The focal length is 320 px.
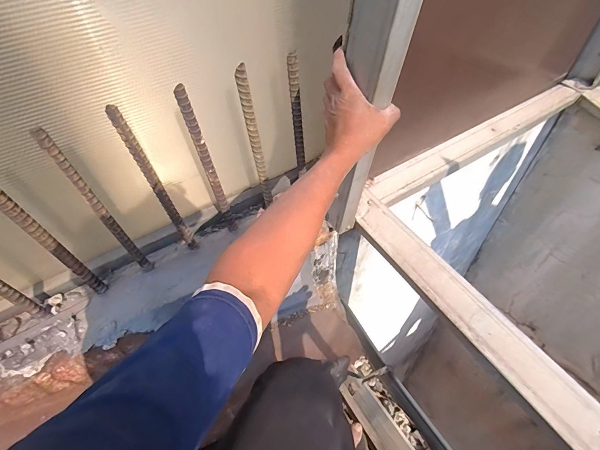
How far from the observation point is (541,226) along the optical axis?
54.75 inches

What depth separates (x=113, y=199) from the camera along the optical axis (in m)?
0.640

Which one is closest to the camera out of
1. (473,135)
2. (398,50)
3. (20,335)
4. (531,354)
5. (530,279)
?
(398,50)

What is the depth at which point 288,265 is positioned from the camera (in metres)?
0.367

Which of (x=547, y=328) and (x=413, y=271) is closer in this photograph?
(x=413, y=271)

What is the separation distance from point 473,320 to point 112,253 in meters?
0.733

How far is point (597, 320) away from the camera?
4.464 feet

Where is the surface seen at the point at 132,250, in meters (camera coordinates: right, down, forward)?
(-0.325, 0.048, 0.607)

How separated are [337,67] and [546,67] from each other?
3.305 ft

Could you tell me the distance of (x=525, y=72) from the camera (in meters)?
1.052

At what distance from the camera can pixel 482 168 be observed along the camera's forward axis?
43.08 inches

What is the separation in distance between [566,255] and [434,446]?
40.90 inches

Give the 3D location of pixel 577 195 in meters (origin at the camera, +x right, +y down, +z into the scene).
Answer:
(1.051, -0.113, 1.220)

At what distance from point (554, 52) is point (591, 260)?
80.9 cm

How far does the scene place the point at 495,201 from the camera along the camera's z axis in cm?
135.8

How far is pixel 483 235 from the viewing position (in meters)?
1.588

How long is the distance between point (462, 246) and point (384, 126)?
4.297ft

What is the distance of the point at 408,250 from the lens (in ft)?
2.115

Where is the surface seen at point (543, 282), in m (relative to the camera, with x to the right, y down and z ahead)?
(1.125, 0.266, 1.491)

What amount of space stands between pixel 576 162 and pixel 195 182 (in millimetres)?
1333

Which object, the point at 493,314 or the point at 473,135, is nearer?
the point at 493,314

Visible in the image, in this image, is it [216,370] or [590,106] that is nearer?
[216,370]

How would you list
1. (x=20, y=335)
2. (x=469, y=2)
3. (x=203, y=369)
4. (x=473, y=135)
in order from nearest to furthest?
(x=203, y=369), (x=20, y=335), (x=469, y=2), (x=473, y=135)
